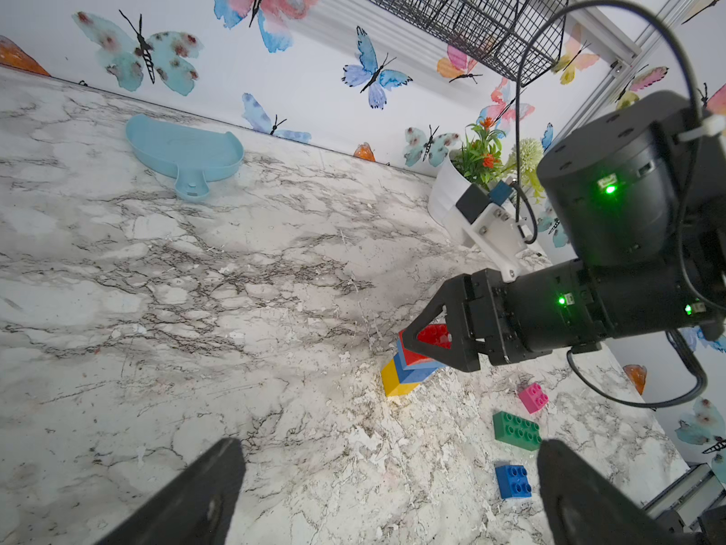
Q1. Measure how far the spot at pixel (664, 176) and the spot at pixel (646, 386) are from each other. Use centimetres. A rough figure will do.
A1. Best guess: 73 cm.

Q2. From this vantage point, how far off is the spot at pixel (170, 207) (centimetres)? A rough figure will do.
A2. About 43 cm.

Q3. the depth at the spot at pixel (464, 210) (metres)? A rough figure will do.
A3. Approximately 0.25 m.

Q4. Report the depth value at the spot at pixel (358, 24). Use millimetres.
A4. It's roughly 550 mm from the lens.

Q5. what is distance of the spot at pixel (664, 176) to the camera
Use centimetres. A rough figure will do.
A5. That's 12 cm.

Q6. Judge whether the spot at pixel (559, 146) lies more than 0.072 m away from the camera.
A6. Yep.

